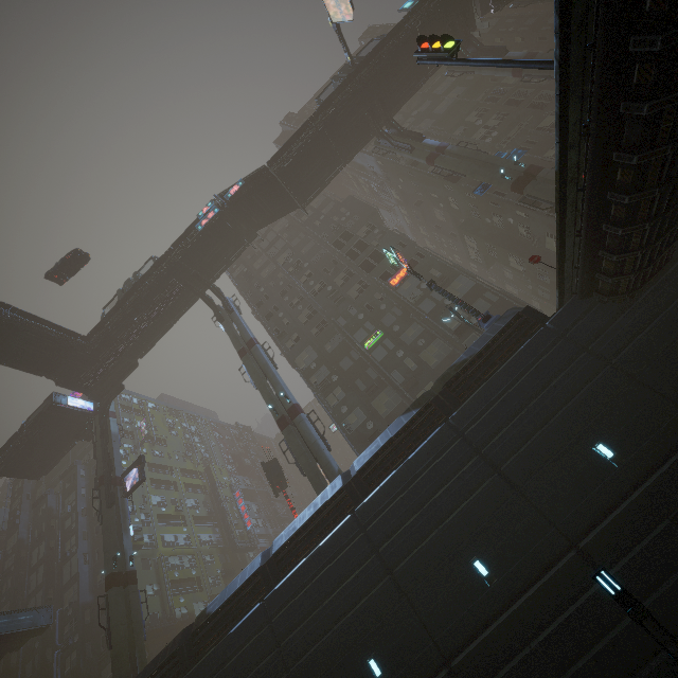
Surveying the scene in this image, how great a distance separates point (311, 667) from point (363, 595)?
3414 millimetres

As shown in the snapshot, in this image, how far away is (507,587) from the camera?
39.0 feet

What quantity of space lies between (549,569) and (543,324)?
956cm

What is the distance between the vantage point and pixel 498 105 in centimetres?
3856

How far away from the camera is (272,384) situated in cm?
2756

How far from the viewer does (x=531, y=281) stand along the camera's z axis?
34.5m

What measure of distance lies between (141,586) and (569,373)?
47.5 meters

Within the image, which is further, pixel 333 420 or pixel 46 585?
pixel 46 585

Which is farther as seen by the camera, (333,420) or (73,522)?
(73,522)

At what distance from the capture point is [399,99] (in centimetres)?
3331

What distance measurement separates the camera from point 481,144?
3728 centimetres

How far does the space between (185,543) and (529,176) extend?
2260 inches

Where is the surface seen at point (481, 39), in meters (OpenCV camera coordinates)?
(18.70, -39.29, 44.50)

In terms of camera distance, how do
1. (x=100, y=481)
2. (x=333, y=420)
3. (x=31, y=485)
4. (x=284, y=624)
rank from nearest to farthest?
(x=284, y=624)
(x=333, y=420)
(x=100, y=481)
(x=31, y=485)

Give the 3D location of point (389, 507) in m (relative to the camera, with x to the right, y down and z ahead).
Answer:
(2.20, 7.38, 14.80)

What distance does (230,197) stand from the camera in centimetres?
3306

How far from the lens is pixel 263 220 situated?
35500mm

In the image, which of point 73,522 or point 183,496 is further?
point 183,496

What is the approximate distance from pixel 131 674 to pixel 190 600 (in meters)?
22.1

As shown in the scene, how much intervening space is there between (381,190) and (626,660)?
170 ft

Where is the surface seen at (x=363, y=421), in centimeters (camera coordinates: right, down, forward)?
(207, 683, 2819)

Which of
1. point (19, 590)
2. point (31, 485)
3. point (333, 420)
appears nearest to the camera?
point (333, 420)

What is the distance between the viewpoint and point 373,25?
6088 cm
